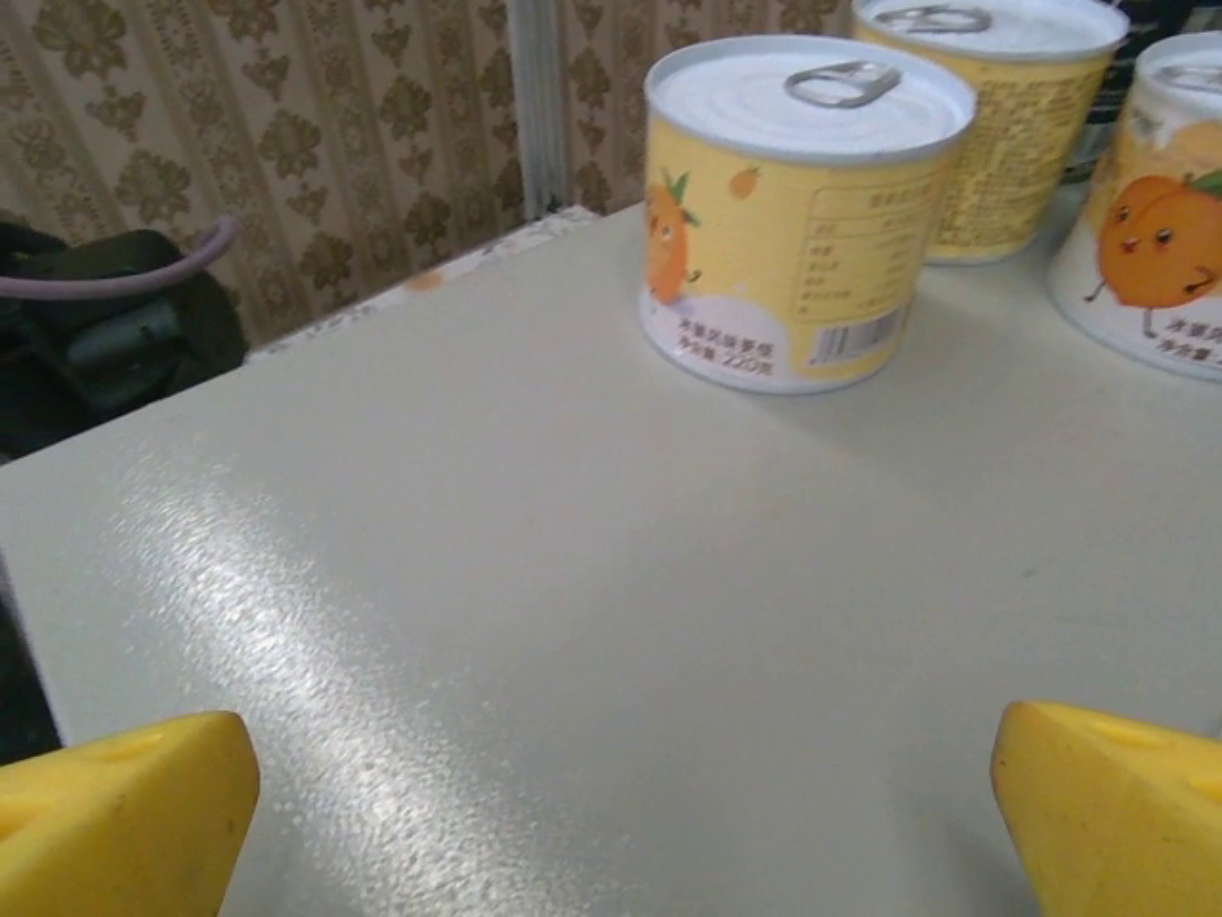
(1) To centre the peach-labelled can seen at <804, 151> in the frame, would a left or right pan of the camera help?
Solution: right
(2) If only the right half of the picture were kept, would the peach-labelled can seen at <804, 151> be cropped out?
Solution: no
